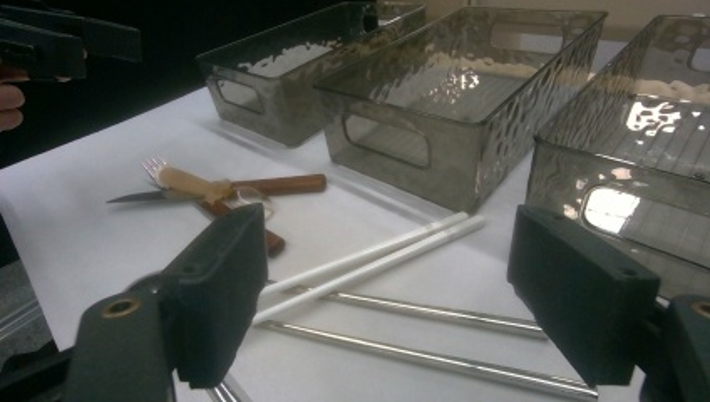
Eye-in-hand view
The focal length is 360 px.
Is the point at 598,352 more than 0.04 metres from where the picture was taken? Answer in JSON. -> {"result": true}
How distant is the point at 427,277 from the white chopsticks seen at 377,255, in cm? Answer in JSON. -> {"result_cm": 3.9}
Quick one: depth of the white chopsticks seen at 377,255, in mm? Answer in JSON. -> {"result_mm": 254}
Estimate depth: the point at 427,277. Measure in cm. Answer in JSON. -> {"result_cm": 23.3}
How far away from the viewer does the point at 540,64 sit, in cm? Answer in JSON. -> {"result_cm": 41.9}
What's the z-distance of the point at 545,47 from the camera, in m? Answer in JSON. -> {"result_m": 0.405}
